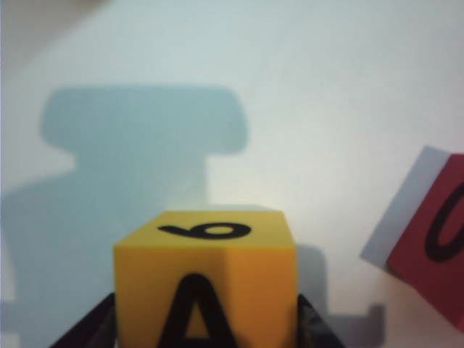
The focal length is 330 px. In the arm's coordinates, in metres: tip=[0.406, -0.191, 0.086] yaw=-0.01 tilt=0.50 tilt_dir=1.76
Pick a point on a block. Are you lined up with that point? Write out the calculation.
Block: at (205, 279)
Spot straight below the gripper: (206, 306)
Gap right in the image ≈ 0.001 m
Gap up in the image ≈ 0.010 m
Image right, in the arm's axes = (cos(yaw), sin(yaw)) = (cos(-0.01), sin(-0.01)) = (1.000, -0.010)
Image up, in the arm's axes = (-sin(yaw), cos(yaw)) = (0.010, 1.000)
Move = gap right · image right + gap up · image up = 0.001 · (1.000, -0.010) + 0.010 · (0.010, 1.000) = (0.001, 0.010) m
Target = tip + move = (0.406, -0.191) + (0.001, 0.010) = (0.407, -0.181) m
Distance to move = √(0.001² + 0.010²) = 0.010 m
Lined up (within 0.02 m)? 0.010 < 0.02, so yes
